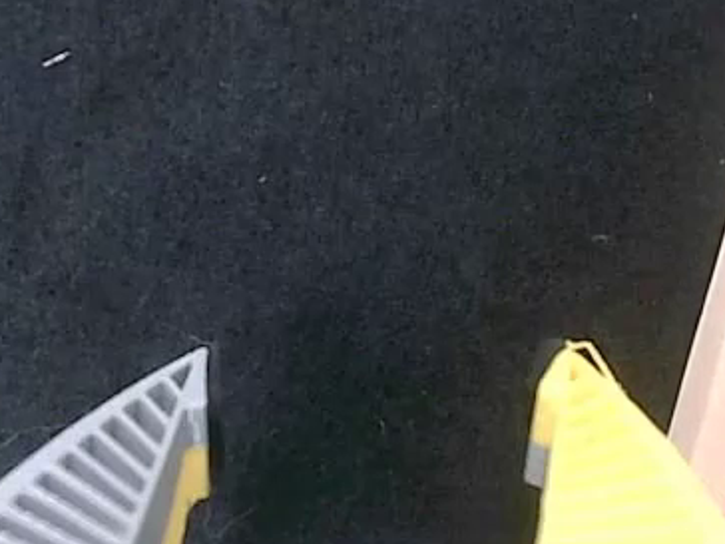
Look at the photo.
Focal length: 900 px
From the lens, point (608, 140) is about 168 mm away.
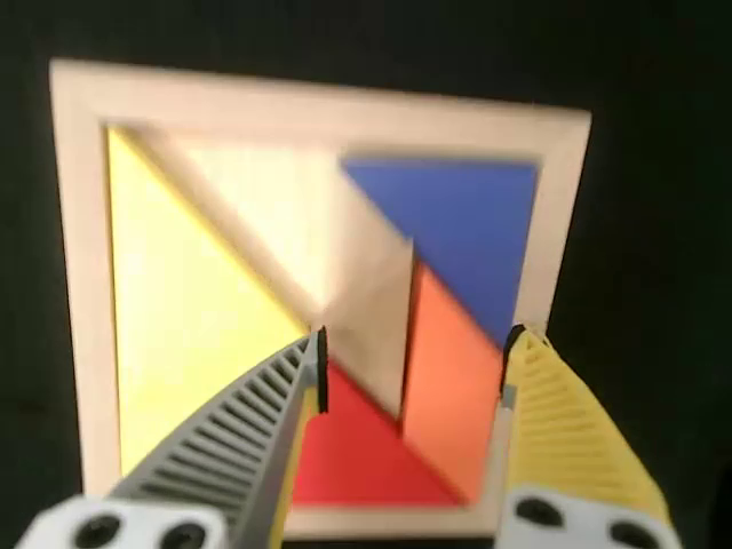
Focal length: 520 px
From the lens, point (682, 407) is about 154 mm away.
